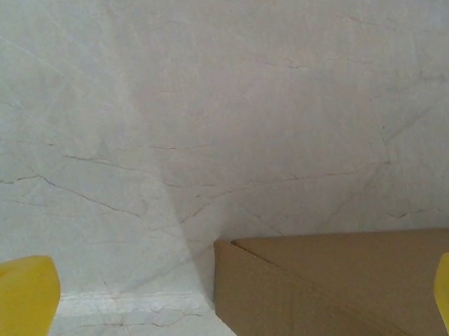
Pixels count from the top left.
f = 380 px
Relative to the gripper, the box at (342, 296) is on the right.
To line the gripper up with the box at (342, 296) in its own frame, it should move 4.2 centimetres right and 6.1 centimetres down.
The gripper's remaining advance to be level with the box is 4.5 centimetres.
